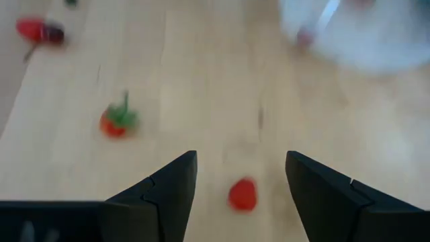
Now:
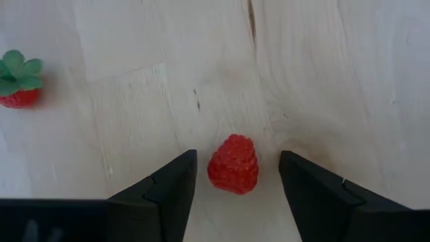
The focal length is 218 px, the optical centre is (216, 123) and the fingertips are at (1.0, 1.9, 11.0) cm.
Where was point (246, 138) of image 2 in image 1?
[252, 182]
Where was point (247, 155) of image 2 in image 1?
[252, 189]
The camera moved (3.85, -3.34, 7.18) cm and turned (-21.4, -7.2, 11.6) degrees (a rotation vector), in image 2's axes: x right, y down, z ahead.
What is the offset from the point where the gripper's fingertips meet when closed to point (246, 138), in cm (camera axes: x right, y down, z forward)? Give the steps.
In image 1: (252, 182)
Lens distortion: small
With the camera's turn undone = (252, 182) rotated by (21.4, 7.2, -11.6) degrees = (283, 89)
Disparity in y = 89 - 138 = -49 px
Pixels from centre = 89 - 123 = -34 px
Depth = (focal length * move down - pixels from centre * move ahead) / disparity = (218 * (-3.34) - (-34) * 7.18) / (-49) = (-728.12 - (-244.12)) / (-49) = -484 / (-49) = 9.9 cm
Right of the camera = (x - centre x) * depth / focal length = (246 - 216) * 9.9 / 218 = 1.4 cm
Down from the camera = (y - centre y) * depth / focal length = (138 - 123) * 9.9 / 218 = 0.7 cm
Offset = (right, down, depth) - fingertips = (1.4, 0.7, 9.9) - (1.0, 1.9, 11.0) = (0.4, -1.2, -1.1) cm
Between the fingers? maybe
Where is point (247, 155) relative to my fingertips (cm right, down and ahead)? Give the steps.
In image 1: (252, 189)
Lens distortion: small
With the camera's turn undone = (252, 189) rotated by (21.4, 7.2, -11.6) degrees = (284, 95)
Disparity in y = 95 - 155 = -60 px
Pixels from centre = 95 - 123 = -28 px
Depth = (focal length * move down - pixels from centre * move ahead) / disparity = (218 * (-3.34) - (-28) * 7.18) / (-60) = (-728.12 - (-201.04)) / (-60) = -527.08 / (-60) = 8.8 cm
Right of the camera = (x - centre x) * depth / focal length = (247 - 216) * 8.8 / 218 = 1.3 cm
Down from the camera = (y - centre y) * depth / focal length = (155 - 123) * 8.8 / 218 = 1.3 cm
Offset = (right, down, depth) - fingertips = (1.3, 1.3, 8.8) - (1.0, 1.9, 11.0) = (0.3, -0.6, -2.2) cm
Between the fingers? maybe
